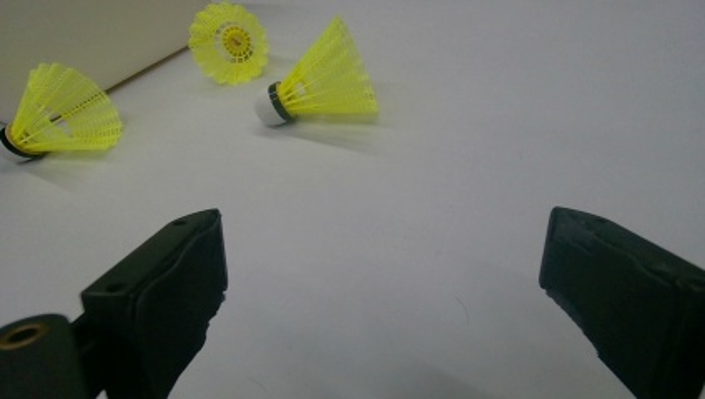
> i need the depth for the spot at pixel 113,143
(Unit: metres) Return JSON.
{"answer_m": 0.274}
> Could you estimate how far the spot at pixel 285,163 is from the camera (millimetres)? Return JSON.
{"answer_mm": 225}
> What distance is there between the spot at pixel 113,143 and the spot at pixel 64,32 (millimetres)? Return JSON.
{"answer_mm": 110}
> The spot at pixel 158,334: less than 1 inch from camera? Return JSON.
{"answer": false}
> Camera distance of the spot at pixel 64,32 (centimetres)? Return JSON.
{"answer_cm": 29.4}
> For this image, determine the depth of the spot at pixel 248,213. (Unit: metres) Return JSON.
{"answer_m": 0.198}
